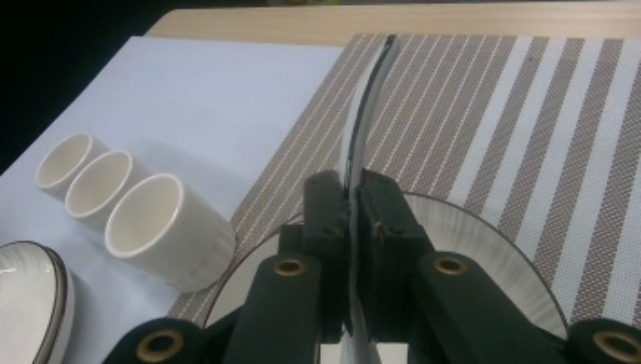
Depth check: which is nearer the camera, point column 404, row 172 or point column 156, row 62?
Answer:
point column 404, row 172
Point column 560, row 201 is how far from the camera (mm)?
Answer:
230 mm
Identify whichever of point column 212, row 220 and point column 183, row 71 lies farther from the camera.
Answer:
point column 183, row 71
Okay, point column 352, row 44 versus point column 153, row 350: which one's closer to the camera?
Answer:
point column 153, row 350
